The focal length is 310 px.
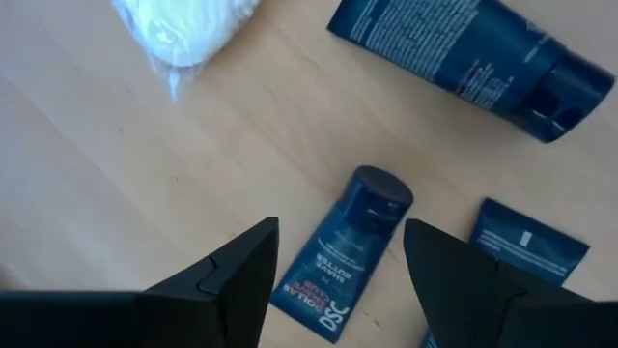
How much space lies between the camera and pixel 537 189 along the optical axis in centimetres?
13.5

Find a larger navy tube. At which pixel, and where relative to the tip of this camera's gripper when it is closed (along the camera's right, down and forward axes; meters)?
(467, 58), offset (0.046, -0.062, 0.002)

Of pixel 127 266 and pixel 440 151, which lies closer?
pixel 440 151

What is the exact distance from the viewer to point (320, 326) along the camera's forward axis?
0.173 metres

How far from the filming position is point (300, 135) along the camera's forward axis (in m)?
0.160

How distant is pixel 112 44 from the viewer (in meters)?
0.180

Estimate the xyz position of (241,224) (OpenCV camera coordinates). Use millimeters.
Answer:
(-41, 28, 182)

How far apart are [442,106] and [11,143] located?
287 millimetres

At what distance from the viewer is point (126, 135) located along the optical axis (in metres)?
0.191

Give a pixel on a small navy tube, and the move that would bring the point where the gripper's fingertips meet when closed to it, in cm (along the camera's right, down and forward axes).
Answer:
[350,248], offset (0.7, 1.3, 3.2)

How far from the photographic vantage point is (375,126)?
0.487 ft

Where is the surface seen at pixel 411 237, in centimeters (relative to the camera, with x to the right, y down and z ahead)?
(3.1, 1.9, 9.8)

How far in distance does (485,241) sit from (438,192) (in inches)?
1.12

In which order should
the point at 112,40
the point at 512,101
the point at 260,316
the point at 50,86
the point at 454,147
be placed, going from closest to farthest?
the point at 260,316, the point at 512,101, the point at 454,147, the point at 112,40, the point at 50,86

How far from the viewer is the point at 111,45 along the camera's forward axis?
0.181 meters

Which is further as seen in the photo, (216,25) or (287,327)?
(287,327)

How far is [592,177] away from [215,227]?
0.610 ft

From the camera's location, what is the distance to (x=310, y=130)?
0.158 metres

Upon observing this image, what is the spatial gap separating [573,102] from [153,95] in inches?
7.69
